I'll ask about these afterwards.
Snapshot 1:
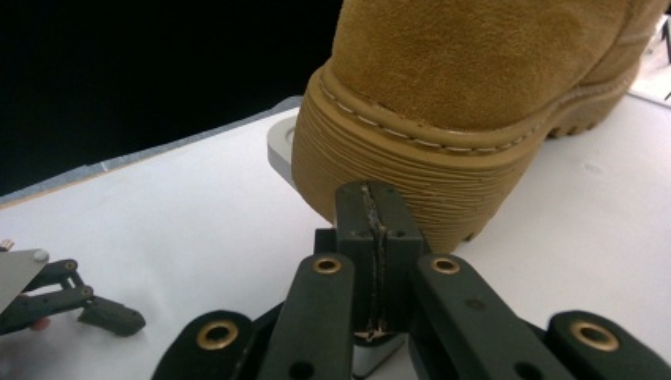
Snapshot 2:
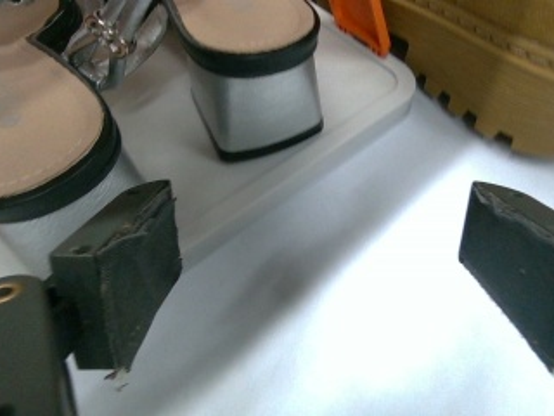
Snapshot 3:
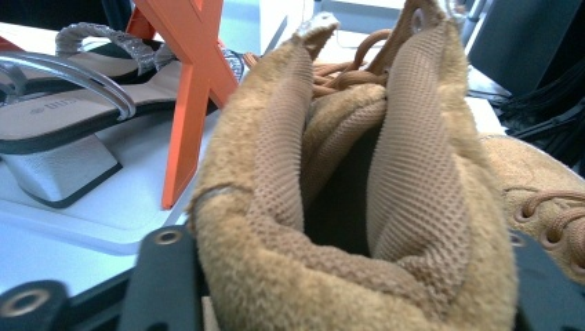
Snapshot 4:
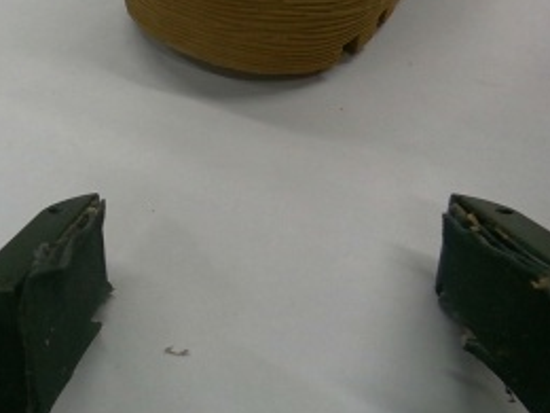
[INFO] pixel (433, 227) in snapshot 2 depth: 6.4 inches
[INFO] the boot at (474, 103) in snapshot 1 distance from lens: 3.9 inches
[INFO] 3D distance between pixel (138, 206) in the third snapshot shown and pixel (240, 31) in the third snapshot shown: 63.7 inches
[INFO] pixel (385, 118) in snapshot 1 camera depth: 4.2 inches
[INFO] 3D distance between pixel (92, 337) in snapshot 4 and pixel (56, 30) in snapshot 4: 4.3 inches
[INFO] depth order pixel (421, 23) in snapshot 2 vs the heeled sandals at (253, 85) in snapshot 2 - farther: pixel (421, 23) in snapshot 2
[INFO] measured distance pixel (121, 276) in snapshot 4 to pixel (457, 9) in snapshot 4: 5.8 inches
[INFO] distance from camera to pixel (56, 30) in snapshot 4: 5.9 inches
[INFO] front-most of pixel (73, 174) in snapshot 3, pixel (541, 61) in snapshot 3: pixel (73, 174) in snapshot 3
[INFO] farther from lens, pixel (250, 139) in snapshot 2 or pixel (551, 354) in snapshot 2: pixel (250, 139) in snapshot 2
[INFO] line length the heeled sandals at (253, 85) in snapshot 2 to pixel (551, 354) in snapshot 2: 4.6 inches
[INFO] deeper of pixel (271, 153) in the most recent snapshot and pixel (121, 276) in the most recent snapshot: pixel (271, 153) in the most recent snapshot
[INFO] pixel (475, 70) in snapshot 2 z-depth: 6.7 inches
